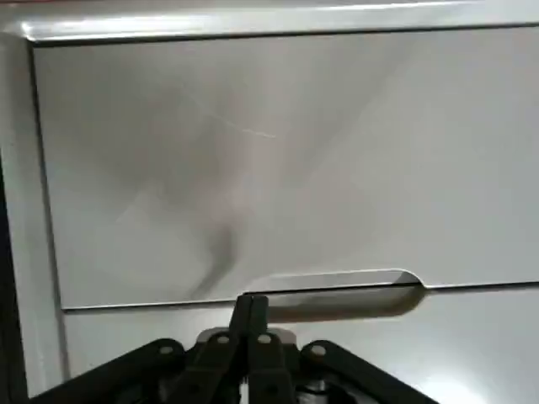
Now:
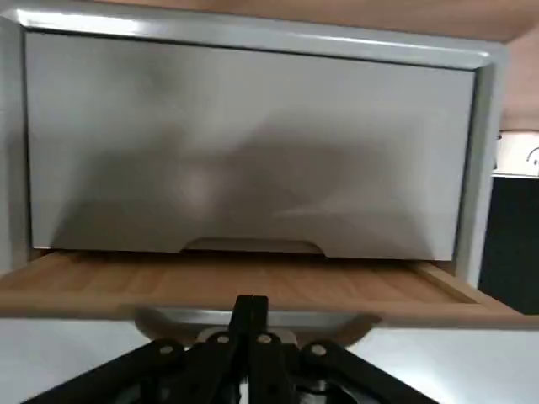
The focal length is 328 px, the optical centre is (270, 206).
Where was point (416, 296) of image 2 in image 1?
out of view
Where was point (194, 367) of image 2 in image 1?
on the gripper
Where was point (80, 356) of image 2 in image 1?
out of view
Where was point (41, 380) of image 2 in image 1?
out of view
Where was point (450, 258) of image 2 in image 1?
out of view
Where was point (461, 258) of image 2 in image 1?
out of view
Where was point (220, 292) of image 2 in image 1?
hidden
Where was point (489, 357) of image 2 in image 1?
out of view
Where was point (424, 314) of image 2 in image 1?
out of view
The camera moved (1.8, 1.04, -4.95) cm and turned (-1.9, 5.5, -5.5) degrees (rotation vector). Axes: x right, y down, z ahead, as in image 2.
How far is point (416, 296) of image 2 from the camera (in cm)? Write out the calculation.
Same point in image 1: out of view, so can't triangulate
Depth ≈ 20.7 cm
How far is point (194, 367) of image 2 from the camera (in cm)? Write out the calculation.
Same point in image 1: it moves with the camera, so can't triangulate
Depth ≈ 8.9 cm
